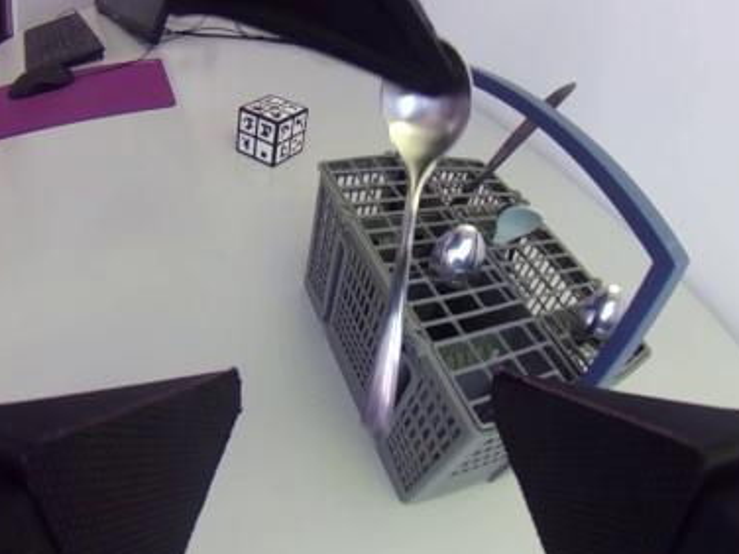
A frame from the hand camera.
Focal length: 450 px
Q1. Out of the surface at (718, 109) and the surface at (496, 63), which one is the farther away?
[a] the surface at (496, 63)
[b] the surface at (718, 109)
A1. a

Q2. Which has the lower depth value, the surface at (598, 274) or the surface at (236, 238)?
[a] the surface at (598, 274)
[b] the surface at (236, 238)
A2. b

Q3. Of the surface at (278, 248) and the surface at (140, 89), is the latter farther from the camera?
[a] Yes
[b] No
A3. a

